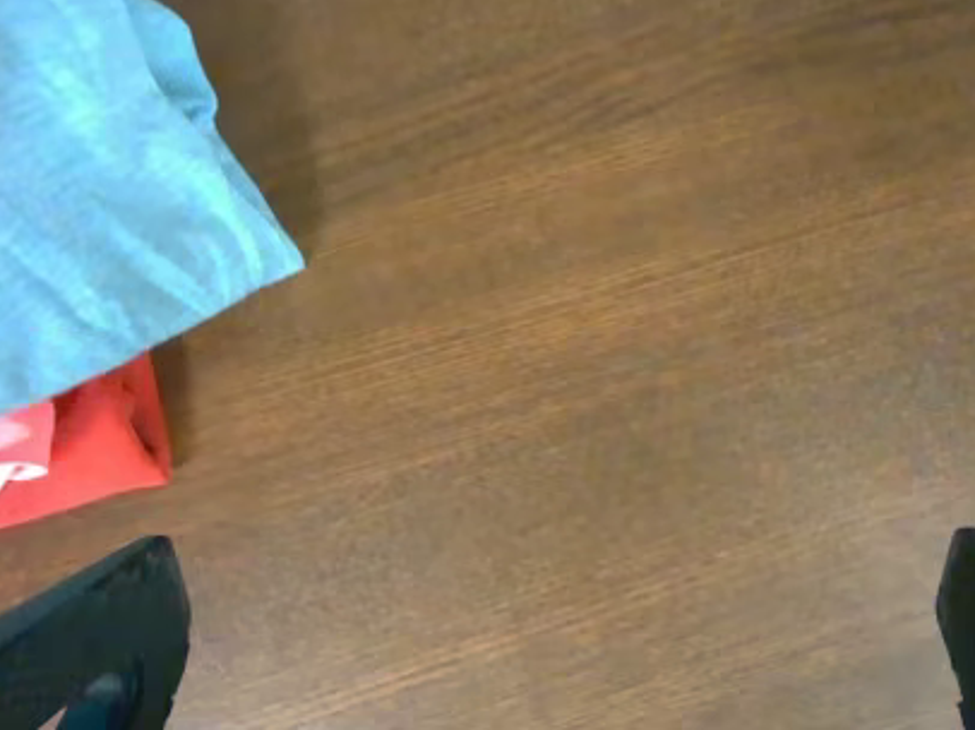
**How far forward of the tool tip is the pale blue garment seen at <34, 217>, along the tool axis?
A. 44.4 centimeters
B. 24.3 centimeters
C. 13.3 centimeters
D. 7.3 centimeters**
C. 13.3 centimeters

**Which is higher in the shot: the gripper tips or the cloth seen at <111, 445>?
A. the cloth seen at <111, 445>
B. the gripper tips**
A. the cloth seen at <111, 445>

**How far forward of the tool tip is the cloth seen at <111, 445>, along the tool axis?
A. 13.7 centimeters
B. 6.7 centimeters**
A. 13.7 centimeters

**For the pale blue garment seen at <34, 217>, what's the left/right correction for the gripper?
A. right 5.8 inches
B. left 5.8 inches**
B. left 5.8 inches

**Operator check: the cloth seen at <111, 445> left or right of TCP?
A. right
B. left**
B. left

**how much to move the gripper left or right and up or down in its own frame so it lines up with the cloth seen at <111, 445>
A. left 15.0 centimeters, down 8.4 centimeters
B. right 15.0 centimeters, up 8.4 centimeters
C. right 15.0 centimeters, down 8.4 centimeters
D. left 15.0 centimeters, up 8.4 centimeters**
A. left 15.0 centimeters, down 8.4 centimeters

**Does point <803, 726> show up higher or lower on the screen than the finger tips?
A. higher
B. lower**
B. lower

